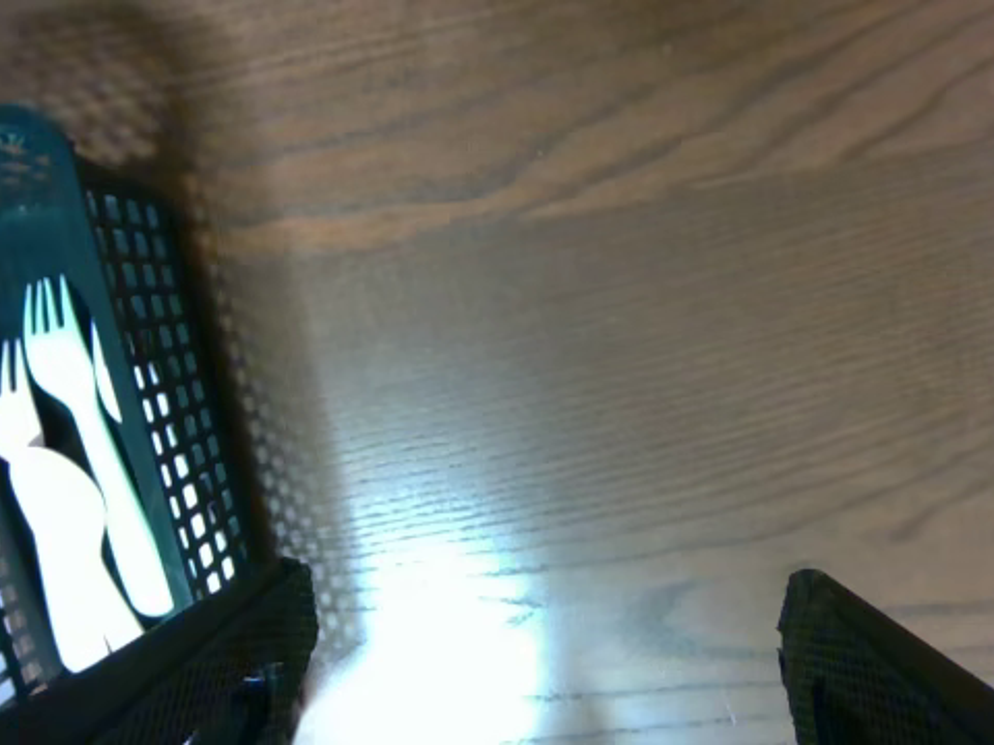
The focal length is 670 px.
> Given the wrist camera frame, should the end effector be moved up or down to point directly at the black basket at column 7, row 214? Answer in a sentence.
To line up on the black basket at column 7, row 214, the camera view shows the gripper should go up.
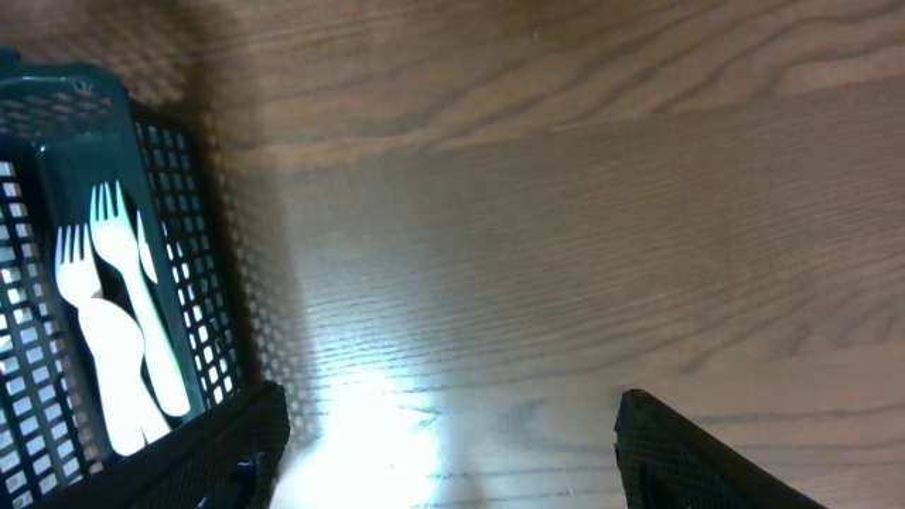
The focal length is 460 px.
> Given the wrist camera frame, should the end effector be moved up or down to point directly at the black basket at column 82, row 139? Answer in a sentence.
To line up on the black basket at column 82, row 139, the camera view shows the gripper should go up.
